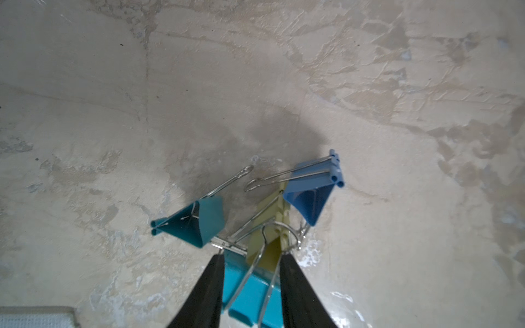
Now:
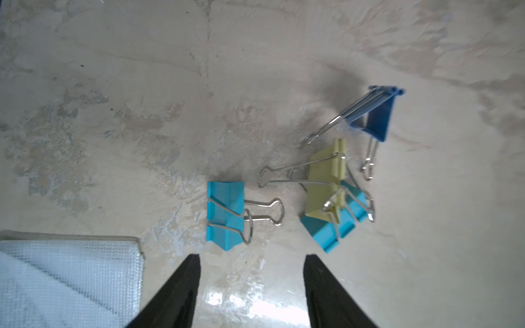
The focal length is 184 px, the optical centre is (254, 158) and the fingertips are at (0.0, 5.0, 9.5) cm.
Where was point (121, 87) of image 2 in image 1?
[47, 133]
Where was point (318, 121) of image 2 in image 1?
[270, 172]
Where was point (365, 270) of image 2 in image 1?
out of view
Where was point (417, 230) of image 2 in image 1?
[375, 290]
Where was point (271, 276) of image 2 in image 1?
out of view
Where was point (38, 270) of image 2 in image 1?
out of view
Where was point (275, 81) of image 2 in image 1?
[223, 126]
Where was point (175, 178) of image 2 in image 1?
[113, 239]
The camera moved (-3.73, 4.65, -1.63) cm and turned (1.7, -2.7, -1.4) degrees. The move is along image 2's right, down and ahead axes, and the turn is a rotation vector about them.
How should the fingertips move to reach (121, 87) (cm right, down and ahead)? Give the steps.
Match in image 1: (47, 133)
Lens distortion: small
Without the rotation = (47, 133) rotated by (-1.7, 2.7, 1.4) degrees = (67, 135)
Parallax in x = 67 - 121 = -54 px
Pixels from centre = 67 - 254 = -187 px
Depth = (focal length * move right - pixels from centre * move ahead) / parallax = (184 * (-3.73) - (-187) * (-1.63)) / (-54) = (-686.32 - 304.81) / (-54) = -991.13 / (-54) = 18.4 cm
Right of the camera ~ -13.2 cm
Down from the camera ~ -6.7 cm
Offset = (right, down, depth) - fingertips = (-13.2, -6.7, 18.4) - (0.0, 5.0, 9.5) = (-13.2, -11.7, 8.9) cm
Between the fingers? no
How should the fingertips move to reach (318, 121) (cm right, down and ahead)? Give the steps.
Match in image 1: (270, 172)
Lens distortion: small
Without the rotation = (270, 172) rotated by (-1.7, 2.7, 1.4) degrees = (278, 178)
Parallax in y = 178 - 121 = 57 px
Pixels from centre = 178 - 158 = 20 px
Depth = (focal length * move down - pixels from centre * move ahead) / parallax = (184 * 4.65 - 20 * (-1.63)) / 57 = (855.6 - (-32.6)) / 57 = 888.2 / 57 = 15.6 cm
Right of the camera = (x - centre x) * depth / focal length = (318 - 254) * 15.6 / 184 = 5.4 cm
Down from the camera = (y - centre y) * depth / focal length = (121 - 158) * 15.6 / 184 = -3.1 cm
Offset = (right, down, depth) - fingertips = (5.4, -3.1, 15.6) - (0.0, 5.0, 9.5) = (5.4, -8.1, 6.1) cm
Between the fingers? no
